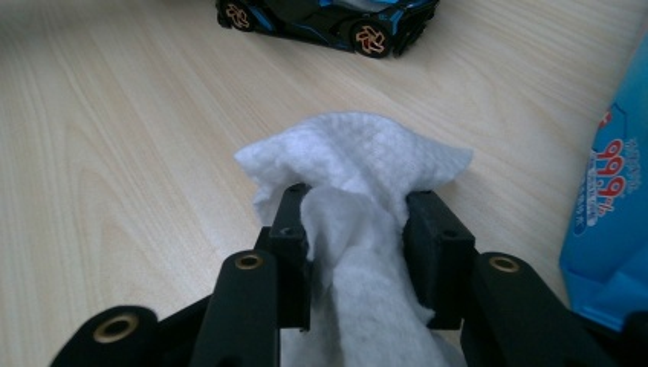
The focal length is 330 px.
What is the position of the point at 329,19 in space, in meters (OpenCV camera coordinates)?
(0.003, -0.086, 0.174)

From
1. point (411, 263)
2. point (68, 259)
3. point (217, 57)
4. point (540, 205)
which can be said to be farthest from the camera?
point (217, 57)

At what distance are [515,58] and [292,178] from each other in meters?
0.14

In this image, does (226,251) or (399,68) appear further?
(399,68)

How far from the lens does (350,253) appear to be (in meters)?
0.08

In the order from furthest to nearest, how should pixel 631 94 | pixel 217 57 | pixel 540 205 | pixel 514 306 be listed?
pixel 217 57
pixel 540 205
pixel 631 94
pixel 514 306

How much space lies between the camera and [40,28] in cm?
25.6

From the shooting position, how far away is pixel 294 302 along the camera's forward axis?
75 mm

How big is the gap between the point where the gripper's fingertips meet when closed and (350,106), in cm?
7.0

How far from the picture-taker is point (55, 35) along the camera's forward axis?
0.25 m

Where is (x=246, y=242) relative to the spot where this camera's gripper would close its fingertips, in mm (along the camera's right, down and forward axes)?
(-40, 18, 23)

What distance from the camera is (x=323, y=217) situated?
8.2 cm

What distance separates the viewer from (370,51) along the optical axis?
0.582 feet

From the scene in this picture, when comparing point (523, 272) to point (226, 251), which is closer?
point (523, 272)

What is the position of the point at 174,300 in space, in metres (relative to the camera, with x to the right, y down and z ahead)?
(-0.058, 0.046, 0.130)

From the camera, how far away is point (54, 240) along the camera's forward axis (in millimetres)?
153

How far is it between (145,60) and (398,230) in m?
0.21

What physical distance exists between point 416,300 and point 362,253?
17mm

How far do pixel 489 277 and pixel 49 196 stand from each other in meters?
0.20

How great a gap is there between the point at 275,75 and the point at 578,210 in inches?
6.00

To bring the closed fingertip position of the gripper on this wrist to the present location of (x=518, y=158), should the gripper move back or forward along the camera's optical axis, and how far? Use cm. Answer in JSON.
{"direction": "forward", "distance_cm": 2.5}

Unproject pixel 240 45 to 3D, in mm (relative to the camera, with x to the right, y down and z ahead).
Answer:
(-51, -86, 206)

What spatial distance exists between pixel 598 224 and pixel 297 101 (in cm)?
13.4

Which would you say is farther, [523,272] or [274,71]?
[274,71]

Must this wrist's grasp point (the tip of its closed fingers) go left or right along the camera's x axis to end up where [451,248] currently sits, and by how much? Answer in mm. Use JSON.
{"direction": "right", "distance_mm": 18}

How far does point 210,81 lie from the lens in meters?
0.19

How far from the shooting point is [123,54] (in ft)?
0.72
